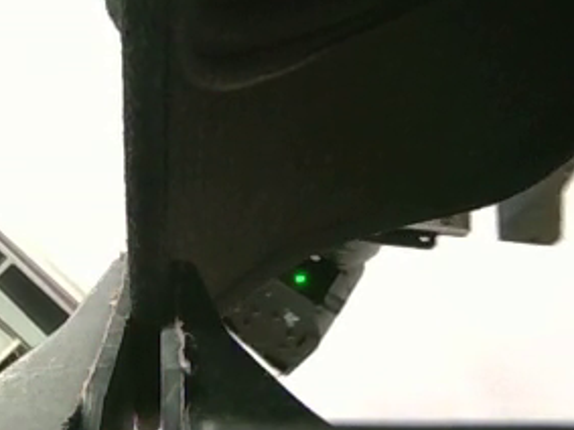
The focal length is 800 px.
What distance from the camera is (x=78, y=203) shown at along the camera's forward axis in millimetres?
977

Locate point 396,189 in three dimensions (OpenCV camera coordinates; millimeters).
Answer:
(27, -7, 205)

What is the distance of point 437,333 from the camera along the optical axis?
90.5 cm

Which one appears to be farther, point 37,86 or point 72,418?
point 37,86

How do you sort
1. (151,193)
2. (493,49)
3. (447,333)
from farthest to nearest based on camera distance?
(447,333) > (493,49) > (151,193)

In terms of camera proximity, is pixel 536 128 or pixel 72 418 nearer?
pixel 72 418

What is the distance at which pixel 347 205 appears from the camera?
0.650ft

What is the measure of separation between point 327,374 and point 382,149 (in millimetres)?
808

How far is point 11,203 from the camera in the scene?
100.2 centimetres

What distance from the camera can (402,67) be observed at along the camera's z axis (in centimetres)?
18.9

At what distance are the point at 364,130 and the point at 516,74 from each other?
42 mm

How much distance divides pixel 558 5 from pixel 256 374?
0.137 meters

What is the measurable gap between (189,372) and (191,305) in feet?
0.083

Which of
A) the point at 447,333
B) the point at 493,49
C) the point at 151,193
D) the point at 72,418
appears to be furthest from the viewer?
the point at 447,333

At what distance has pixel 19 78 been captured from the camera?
0.932m

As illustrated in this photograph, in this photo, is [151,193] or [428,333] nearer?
[151,193]

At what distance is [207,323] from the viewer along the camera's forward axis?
10.8 cm

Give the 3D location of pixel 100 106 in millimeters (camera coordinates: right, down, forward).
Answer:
(-220, -128, 916)

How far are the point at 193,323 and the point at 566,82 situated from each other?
133 mm

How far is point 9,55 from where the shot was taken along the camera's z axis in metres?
0.924

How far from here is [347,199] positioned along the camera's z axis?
0.197 m

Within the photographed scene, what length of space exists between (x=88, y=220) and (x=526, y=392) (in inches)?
21.49

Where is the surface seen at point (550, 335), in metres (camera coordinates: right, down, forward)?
(0.270, 0.124, 0.865)
